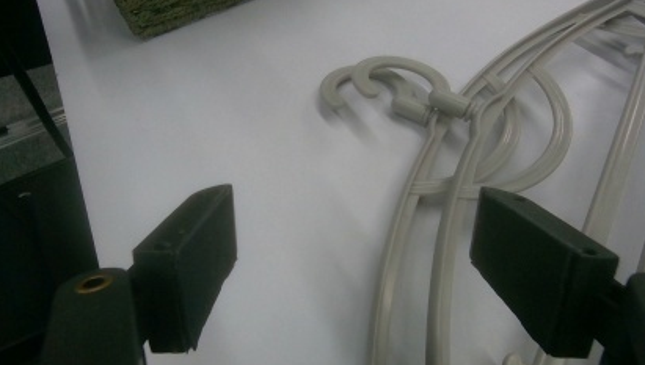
From the lens, point 556,32 is about 269 millimetres away.
The camera depth at point 87,41 is 307 millimetres.
Of the two, point 176,198 and point 165,262, the one nearest the camera is point 165,262.
